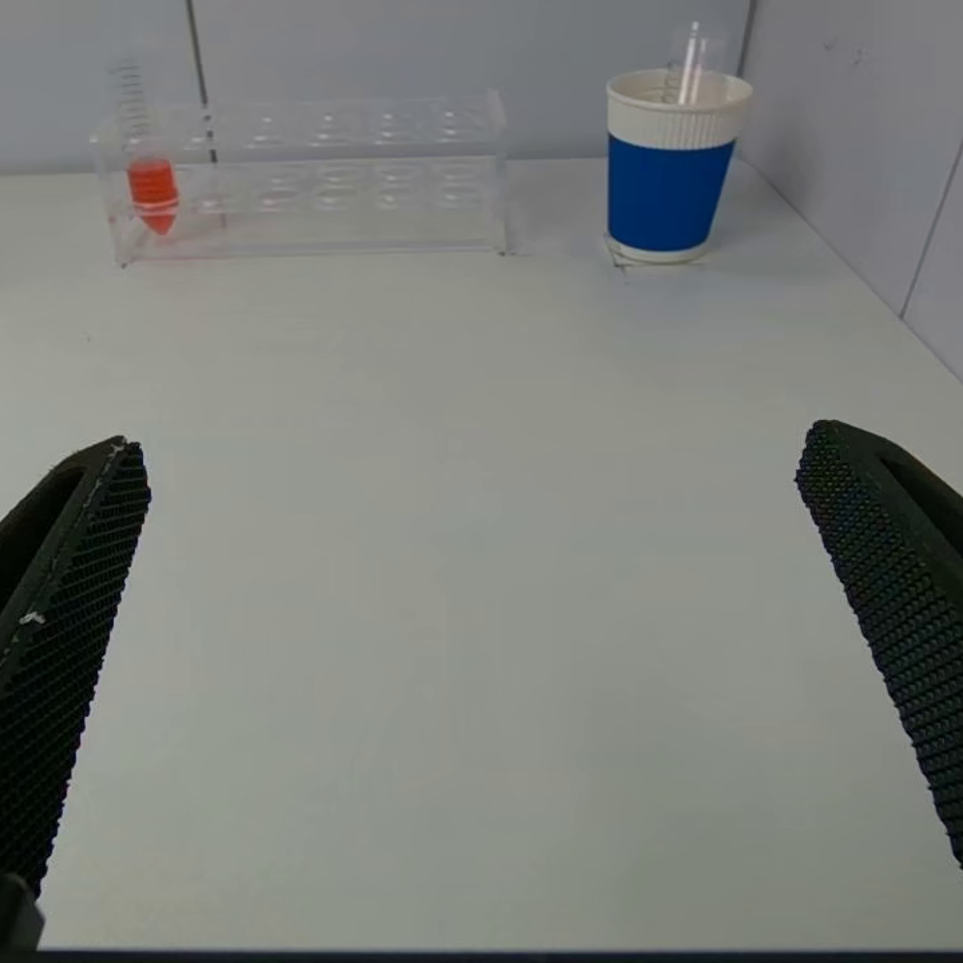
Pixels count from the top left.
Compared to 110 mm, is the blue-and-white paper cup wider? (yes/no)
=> no
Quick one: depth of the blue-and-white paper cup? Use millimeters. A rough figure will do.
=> 454 mm from the camera.
